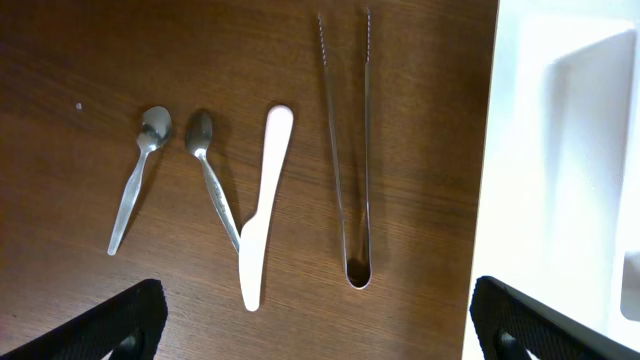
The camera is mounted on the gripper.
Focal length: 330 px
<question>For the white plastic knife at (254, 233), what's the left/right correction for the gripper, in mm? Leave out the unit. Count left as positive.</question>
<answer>+56</answer>
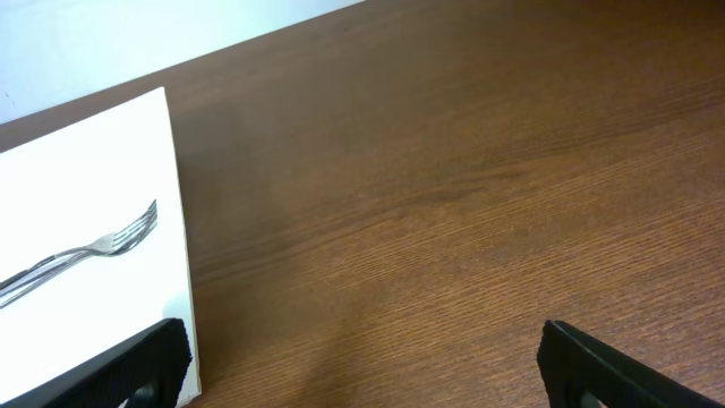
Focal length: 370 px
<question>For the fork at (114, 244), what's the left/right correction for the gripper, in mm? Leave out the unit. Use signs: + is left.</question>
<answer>+211</answer>
